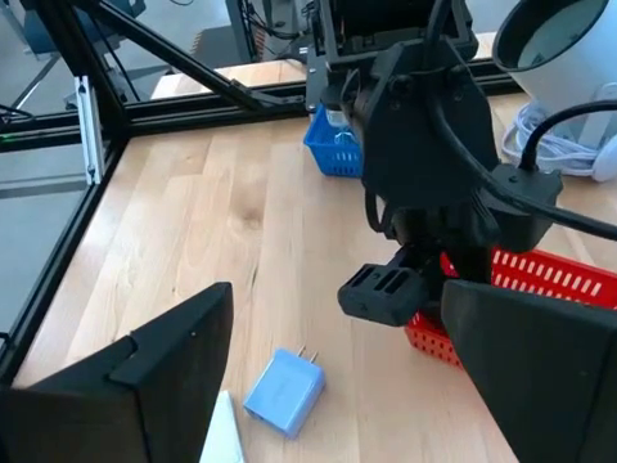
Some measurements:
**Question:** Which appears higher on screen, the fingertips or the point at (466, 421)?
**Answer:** The fingertips

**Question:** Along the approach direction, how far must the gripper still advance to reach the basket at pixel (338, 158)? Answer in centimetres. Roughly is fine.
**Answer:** 40 centimetres

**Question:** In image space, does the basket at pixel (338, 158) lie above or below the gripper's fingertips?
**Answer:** Above

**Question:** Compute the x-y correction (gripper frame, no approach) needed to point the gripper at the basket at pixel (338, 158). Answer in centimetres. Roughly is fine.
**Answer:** Right 3 centimetres; down 4 centimetres

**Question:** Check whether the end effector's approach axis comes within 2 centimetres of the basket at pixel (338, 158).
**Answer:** No

